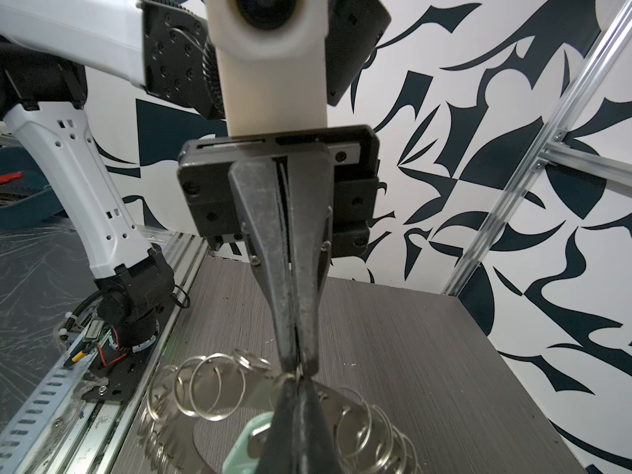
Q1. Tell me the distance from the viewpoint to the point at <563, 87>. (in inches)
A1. Estimated at 24.1 inches.

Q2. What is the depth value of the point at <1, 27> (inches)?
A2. I'd say 9.0 inches.

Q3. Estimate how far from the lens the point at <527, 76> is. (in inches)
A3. Roughly 23.4 inches.

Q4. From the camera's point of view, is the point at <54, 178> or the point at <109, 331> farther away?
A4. The point at <109, 331>.

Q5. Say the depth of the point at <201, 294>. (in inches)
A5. The depth is 21.2 inches.

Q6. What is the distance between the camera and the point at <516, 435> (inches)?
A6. 18.9 inches.

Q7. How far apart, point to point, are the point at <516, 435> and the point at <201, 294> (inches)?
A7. I'd say 24.6 inches.

